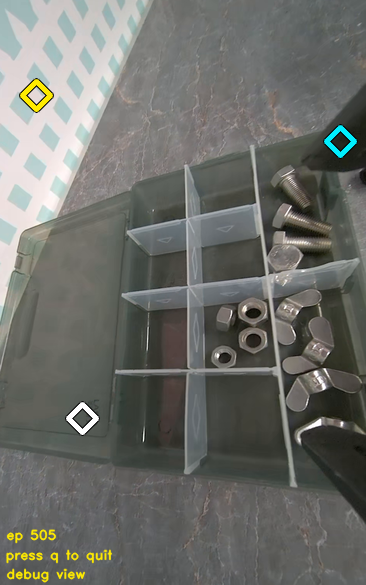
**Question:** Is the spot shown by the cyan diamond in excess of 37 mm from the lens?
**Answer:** yes

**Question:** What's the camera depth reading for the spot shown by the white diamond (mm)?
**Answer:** about 260 mm

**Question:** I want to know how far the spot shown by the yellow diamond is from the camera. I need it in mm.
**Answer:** about 408 mm

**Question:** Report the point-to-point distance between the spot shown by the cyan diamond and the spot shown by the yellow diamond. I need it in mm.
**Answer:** about 494 mm

